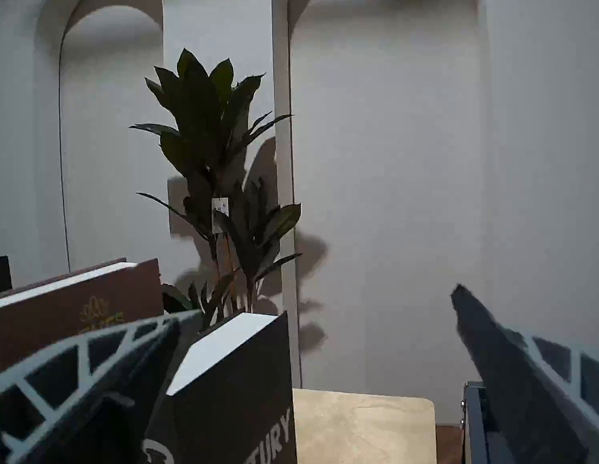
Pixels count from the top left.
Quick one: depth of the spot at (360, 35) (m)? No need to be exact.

Roughly 1.53 metres.

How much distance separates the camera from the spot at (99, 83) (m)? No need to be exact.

It's 1.90 metres away.

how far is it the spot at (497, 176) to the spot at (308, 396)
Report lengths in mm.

Estimated: 1058 millimetres.

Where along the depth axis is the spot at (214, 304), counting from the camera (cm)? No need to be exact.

Depth: 141 centimetres.

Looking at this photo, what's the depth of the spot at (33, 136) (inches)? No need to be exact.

Approximately 72 inches.

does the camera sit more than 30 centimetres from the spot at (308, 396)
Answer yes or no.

Yes.

